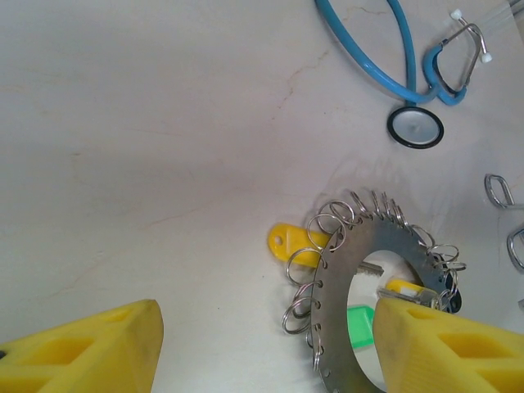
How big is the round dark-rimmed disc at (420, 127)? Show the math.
Actual size ≈ 4.7 cm
Edge pixels: (387, 127), (443, 127)
Size in the image = 443 − 387 = 56 px
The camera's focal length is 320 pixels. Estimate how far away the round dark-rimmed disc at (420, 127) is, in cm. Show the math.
Depth = focal length × actual size ÷ size in the image = 320 × 4.7 ÷ 56 = 26.9 cm
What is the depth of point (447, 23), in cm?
41.5
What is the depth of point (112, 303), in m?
0.134
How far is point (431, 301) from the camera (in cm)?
22.5
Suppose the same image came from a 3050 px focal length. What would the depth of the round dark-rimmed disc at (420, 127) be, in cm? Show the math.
Depth = focal length × actual size ÷ size in the image = 3050 × 4.7 ÷ 56 = 256.0 cm
